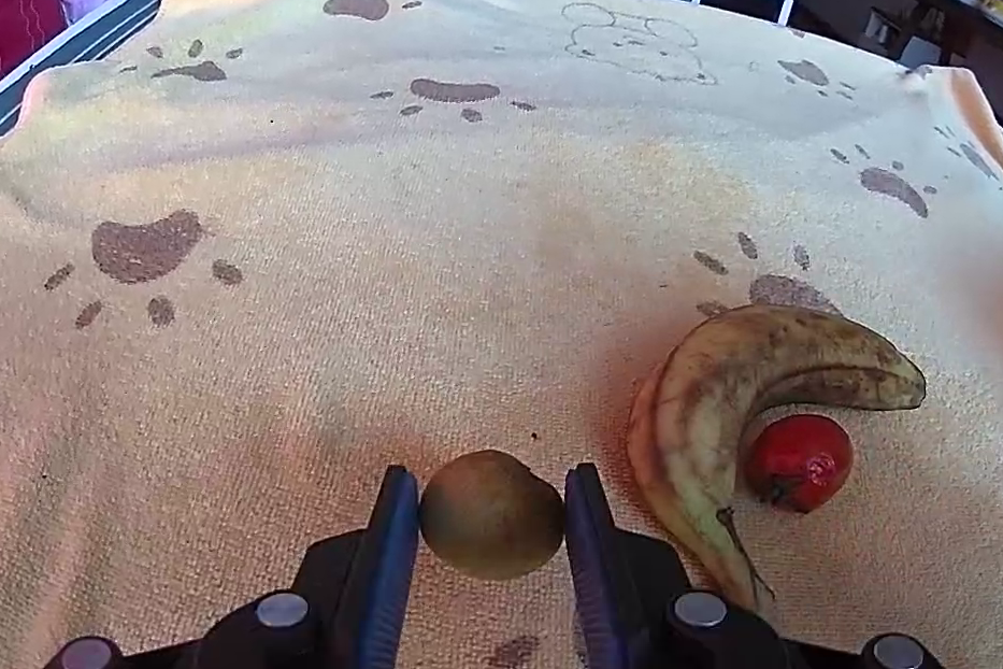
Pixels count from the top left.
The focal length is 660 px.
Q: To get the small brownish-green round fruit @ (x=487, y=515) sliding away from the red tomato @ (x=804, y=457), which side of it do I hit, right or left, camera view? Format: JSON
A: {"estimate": "right"}
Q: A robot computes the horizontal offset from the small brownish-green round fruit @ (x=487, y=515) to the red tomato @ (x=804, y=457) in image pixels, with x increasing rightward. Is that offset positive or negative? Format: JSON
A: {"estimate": "positive"}
